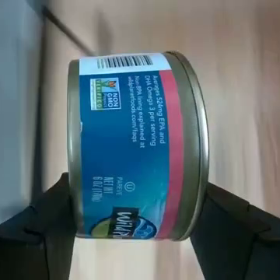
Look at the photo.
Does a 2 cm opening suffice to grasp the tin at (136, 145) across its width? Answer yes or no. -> no
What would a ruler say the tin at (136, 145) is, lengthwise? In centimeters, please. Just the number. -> 7.0
